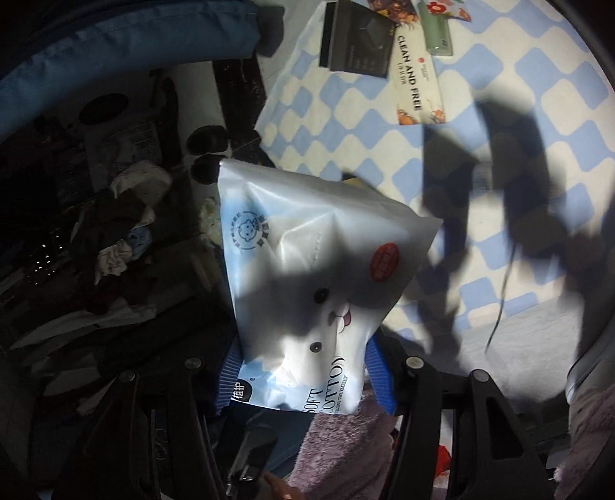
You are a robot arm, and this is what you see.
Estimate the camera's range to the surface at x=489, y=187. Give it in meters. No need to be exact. About 0.23 m
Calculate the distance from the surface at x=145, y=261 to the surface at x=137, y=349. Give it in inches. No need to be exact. About 27 in
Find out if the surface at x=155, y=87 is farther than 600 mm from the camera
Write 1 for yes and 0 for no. 1
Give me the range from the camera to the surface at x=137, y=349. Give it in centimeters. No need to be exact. About 137 cm
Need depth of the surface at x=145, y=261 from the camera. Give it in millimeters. About 1331 mm
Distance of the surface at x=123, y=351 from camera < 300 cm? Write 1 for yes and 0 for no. 1
